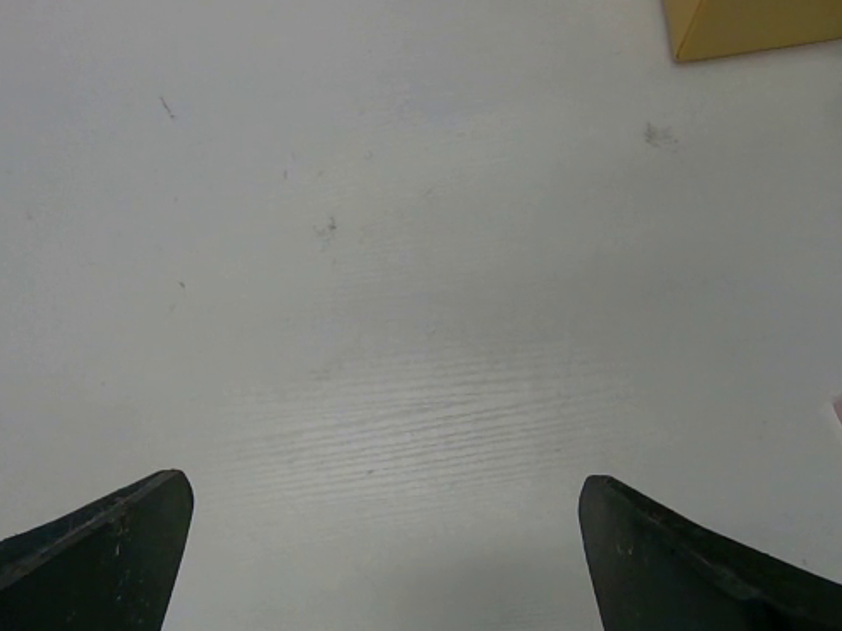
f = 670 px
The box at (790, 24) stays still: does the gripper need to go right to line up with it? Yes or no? Yes.
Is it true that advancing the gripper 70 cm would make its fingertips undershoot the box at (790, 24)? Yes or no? No.
